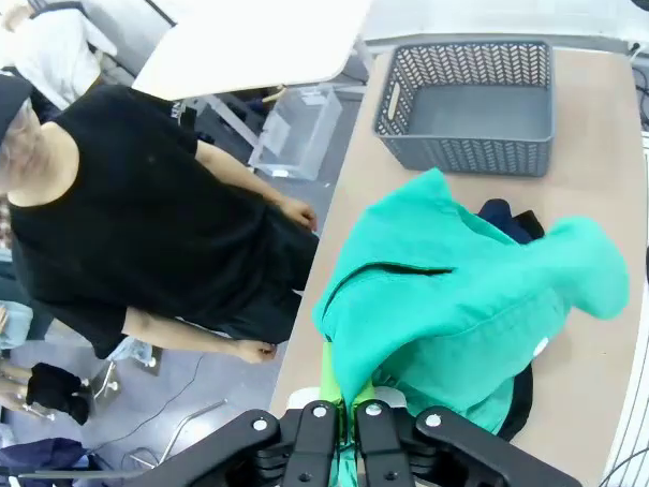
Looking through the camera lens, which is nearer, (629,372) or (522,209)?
(629,372)

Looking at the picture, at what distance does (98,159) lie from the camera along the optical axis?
22.33 inches

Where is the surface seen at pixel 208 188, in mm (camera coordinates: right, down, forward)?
(-229, -109, 743)

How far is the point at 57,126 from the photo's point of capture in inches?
20.38

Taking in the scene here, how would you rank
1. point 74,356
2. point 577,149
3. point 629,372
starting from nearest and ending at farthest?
point 629,372 → point 577,149 → point 74,356

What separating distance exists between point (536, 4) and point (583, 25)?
9.99 inches

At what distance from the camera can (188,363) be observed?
198.1 cm

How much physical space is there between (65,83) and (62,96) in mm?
107

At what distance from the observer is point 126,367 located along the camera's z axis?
7.360 feet

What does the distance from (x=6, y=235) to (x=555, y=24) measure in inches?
116.17

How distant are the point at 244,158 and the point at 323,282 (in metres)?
1.779

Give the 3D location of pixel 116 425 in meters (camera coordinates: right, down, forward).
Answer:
(-1.387, 1.205, 2.128)

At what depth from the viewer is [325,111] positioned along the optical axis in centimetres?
199.2

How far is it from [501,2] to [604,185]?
1.466m

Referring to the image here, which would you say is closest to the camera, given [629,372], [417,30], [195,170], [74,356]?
[629,372]

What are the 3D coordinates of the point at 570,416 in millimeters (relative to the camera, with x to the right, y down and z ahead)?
(356, 254, 447)

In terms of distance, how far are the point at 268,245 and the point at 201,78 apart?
76.3 centimetres

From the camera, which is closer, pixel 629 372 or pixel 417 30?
pixel 629 372

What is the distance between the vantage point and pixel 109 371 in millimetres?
2300

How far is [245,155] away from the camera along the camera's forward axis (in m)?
2.325

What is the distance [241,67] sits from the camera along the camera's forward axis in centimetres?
113.2

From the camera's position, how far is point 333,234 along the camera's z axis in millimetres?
752

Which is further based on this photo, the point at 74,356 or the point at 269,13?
the point at 74,356
